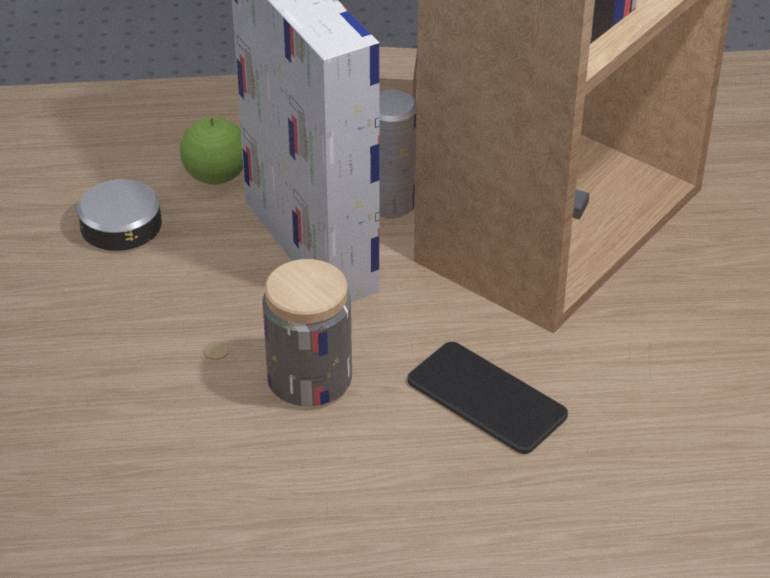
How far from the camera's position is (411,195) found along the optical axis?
1791mm

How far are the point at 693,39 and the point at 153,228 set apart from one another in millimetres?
583

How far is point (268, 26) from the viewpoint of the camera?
1.588m

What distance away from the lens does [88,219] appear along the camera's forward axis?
5.731 feet

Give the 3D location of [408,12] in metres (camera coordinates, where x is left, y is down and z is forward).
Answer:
(-0.046, -0.533, 3.288)

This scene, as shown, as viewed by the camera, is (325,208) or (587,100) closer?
(325,208)

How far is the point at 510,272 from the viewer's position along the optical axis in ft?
5.463

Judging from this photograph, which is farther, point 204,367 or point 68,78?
point 68,78

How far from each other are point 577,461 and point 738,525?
15.4 cm

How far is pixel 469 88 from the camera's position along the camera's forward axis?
5.119 feet

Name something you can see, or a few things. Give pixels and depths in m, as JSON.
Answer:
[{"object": "jar", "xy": [307, 333], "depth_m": 1.528}, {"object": "can", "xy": [397, 153], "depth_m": 1.740}]

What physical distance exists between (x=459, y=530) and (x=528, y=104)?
0.383m

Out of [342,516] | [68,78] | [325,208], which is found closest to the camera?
[342,516]

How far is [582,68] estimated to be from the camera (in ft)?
4.812

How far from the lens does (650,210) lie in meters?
1.790

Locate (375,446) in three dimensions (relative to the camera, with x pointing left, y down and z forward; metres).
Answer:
(0.009, 0.144, 1.563)

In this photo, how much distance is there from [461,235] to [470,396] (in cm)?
17.4

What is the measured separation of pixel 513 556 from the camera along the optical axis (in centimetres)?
146.9
